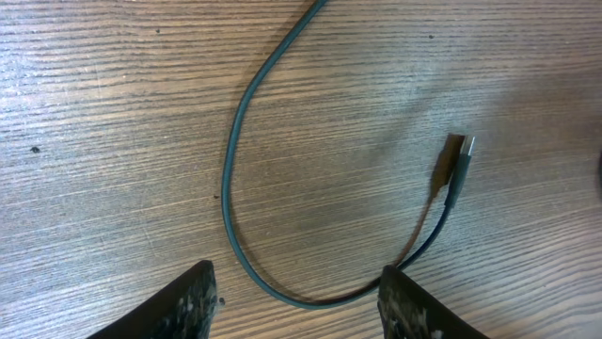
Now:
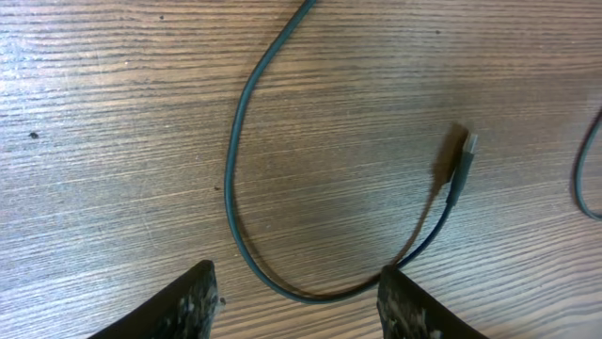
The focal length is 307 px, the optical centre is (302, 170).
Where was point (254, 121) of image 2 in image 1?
[251, 130]
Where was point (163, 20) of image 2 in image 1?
[159, 33]
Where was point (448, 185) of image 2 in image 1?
[446, 187]
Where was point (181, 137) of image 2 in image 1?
[179, 147]
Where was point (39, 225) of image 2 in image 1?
[42, 237]
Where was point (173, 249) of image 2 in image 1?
[174, 257]
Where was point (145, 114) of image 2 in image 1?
[143, 126]
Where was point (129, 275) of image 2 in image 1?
[131, 284]
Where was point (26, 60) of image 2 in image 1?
[27, 77]
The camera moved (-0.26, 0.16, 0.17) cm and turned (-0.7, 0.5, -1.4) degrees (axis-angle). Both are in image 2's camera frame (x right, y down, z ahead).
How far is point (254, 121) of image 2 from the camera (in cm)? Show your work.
In image 1: (251, 130)
Lens distortion: small
With the camera's turn undone = (251, 130) rotated by (0.7, -0.5, 1.4) degrees = (249, 125)
Parallax in x = 249 - 254 = -5 px, too small to triangulate
Depth ≈ 15.9 cm
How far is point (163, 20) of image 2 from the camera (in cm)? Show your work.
In image 1: (159, 33)
Lens distortion: small
With the camera's turn undone = (159, 33) rotated by (0.7, -0.5, 1.4) degrees = (158, 24)
Parallax in x = 158 - 163 = -5 px, too small to triangulate
Depth ≈ 13.5 cm
